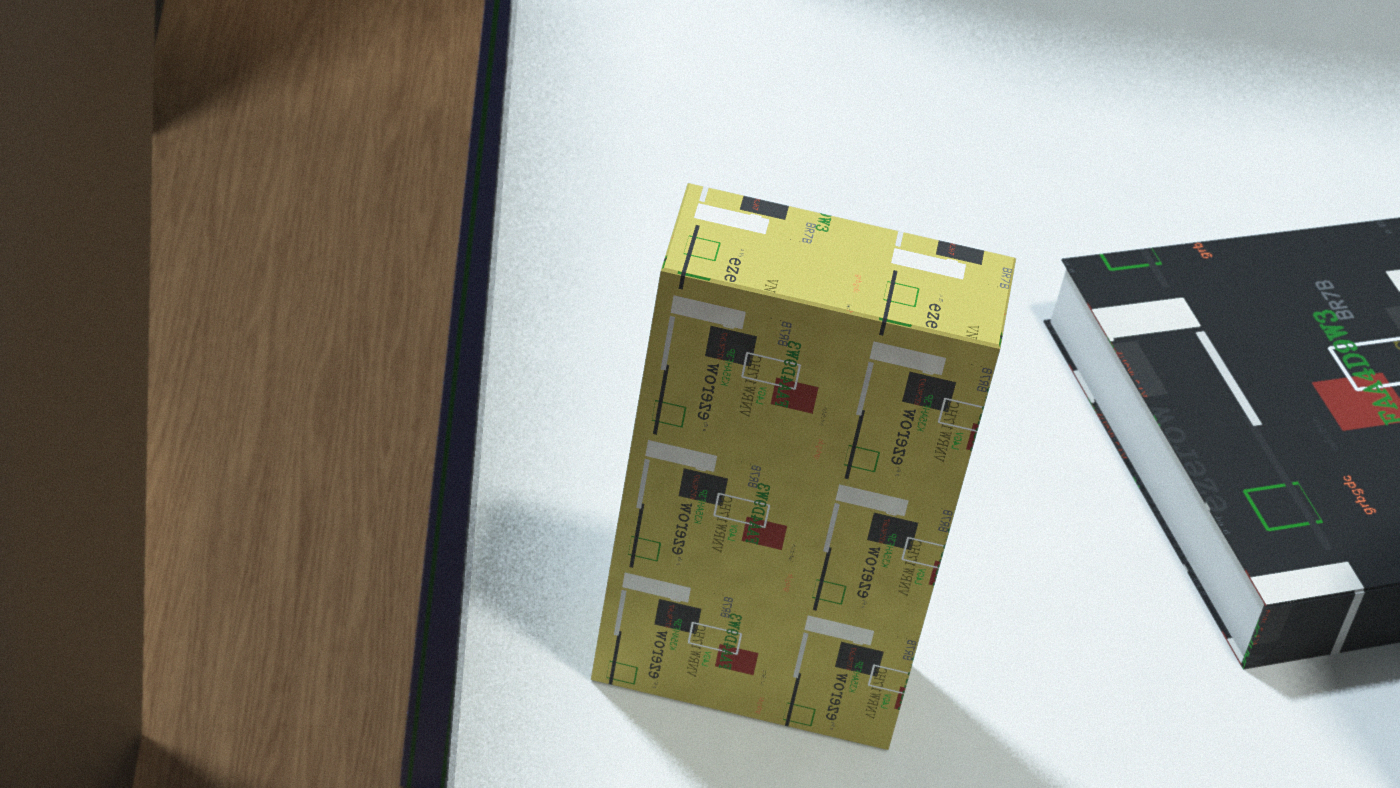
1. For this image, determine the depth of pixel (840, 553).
89.8 centimetres
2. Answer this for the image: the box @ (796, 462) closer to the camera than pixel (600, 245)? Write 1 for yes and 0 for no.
1
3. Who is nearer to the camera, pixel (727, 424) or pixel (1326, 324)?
pixel (727, 424)
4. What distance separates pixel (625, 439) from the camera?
103.5 centimetres
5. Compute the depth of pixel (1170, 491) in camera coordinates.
103.5 centimetres
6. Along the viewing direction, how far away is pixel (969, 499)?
103.7 centimetres
